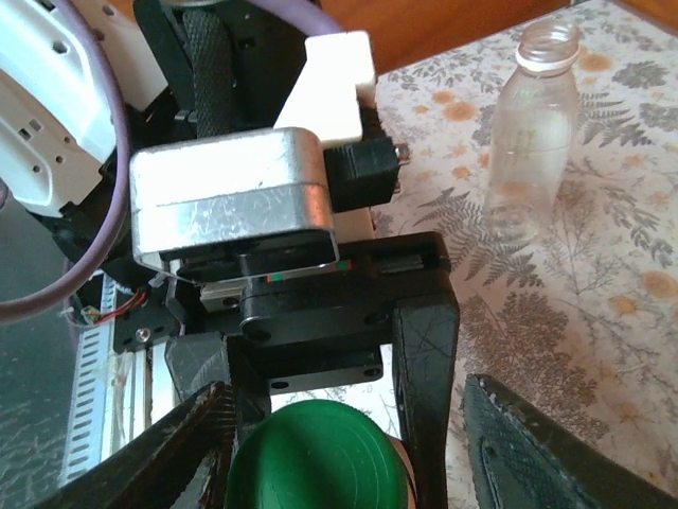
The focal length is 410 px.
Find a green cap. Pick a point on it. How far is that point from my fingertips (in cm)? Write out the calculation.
Where the fingertips would meet: at (349, 396), depth ~ 9.6 cm
Green cap: at (319, 455), depth ~ 8.5 cm
Ahead = object depth - fingertip depth = 8.5 - 9.6 = -1.1 cm
Right of the fingertips ~ -0.6 cm
Down from the fingertips ~ 0.8 cm
Straight-line distance = sqrt(ahead**2 + right**2 + down**2) = sqrt((-1.1)**2 + (-0.6)**2 + 0.8**2) = 1.5 cm
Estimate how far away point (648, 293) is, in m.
0.36
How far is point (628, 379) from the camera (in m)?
0.32
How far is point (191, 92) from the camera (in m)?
0.18
